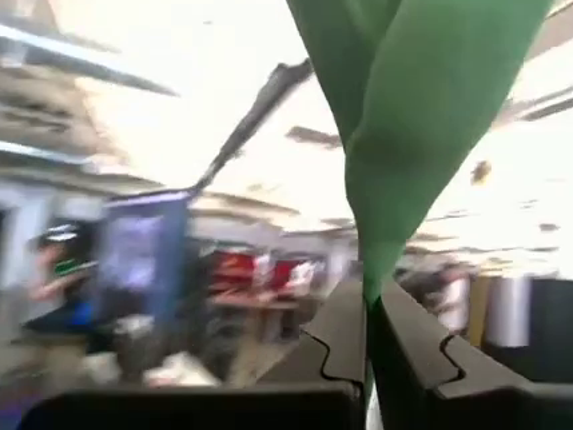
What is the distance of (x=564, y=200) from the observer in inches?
174.06

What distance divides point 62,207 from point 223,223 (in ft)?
5.675

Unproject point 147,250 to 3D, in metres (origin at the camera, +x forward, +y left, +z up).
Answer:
(1.272, 0.393, -0.102)

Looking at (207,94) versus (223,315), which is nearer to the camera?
(207,94)

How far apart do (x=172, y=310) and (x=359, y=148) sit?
1.175m

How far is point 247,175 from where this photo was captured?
5.139m

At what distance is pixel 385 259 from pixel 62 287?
14.554 ft

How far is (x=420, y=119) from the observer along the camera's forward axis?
8.3 cm

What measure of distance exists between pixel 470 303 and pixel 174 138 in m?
4.110

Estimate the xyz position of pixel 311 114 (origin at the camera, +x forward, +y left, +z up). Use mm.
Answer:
(4177, -253, 965)

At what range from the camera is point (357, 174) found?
0.091 metres

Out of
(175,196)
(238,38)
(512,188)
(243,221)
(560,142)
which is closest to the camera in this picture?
(175,196)

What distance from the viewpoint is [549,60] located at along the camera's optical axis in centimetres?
306.3

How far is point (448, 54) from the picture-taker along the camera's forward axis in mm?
79

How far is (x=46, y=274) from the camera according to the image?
164.21 inches

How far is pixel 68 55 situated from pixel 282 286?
3.223 meters

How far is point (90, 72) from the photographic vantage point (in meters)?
3.811

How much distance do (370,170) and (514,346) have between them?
18.991 feet

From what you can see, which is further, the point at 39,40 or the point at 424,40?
the point at 39,40

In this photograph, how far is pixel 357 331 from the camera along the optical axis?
74mm

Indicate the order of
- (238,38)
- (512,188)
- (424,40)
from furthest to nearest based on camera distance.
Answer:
(512,188)
(238,38)
(424,40)

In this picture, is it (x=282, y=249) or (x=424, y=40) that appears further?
(x=282, y=249)

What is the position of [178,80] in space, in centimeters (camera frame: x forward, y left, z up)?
(384.8, 92.1, 115.4)
